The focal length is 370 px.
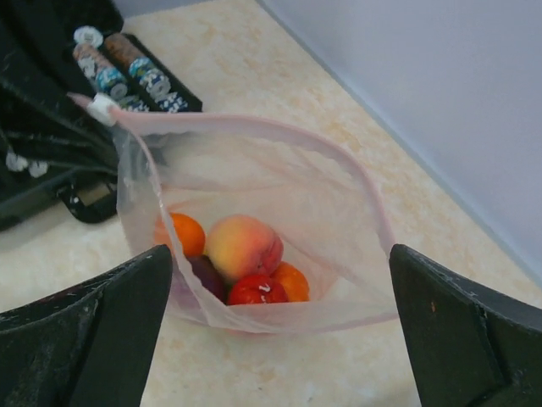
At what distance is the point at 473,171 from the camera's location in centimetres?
60.3

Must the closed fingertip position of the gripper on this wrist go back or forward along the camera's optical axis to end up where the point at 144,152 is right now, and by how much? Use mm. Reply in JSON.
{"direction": "forward", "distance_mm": 62}

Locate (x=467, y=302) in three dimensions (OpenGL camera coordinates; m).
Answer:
(0.049, -0.024, -0.087)

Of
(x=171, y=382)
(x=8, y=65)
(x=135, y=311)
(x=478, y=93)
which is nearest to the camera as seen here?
(x=135, y=311)

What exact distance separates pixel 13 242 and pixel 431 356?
1.681 feet

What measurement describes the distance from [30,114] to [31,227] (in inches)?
12.75

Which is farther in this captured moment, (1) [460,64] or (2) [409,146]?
(2) [409,146]

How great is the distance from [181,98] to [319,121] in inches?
9.61

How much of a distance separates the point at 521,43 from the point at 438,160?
230 millimetres

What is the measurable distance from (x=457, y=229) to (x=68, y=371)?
0.617 m

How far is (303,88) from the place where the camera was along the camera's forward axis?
0.701 meters

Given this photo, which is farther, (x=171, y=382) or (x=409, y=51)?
(x=409, y=51)

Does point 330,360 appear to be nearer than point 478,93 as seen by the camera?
Yes

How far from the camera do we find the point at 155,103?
554 mm

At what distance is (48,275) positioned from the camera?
0.452 metres

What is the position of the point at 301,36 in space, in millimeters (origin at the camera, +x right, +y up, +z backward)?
(68, 361, -791)

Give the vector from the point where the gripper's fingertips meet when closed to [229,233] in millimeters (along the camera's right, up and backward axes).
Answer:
(-44, -8, -211)

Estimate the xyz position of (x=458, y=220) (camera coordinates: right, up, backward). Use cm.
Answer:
(31.6, -2.9, -59.6)

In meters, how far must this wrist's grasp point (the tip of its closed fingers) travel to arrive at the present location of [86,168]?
0.163

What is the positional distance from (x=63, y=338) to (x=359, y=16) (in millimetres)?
718

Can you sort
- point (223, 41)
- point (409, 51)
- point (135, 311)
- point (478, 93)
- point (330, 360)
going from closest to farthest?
point (135, 311) < point (330, 360) < point (478, 93) < point (409, 51) < point (223, 41)

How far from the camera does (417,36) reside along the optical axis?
1.912 ft

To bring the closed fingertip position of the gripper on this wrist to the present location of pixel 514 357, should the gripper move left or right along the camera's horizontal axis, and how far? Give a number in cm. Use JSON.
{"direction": "right", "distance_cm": 4.2}

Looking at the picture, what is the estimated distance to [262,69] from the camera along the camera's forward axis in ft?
2.330

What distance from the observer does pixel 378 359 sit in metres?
0.458

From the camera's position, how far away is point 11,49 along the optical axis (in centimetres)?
17.9

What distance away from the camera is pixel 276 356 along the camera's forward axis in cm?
44.2
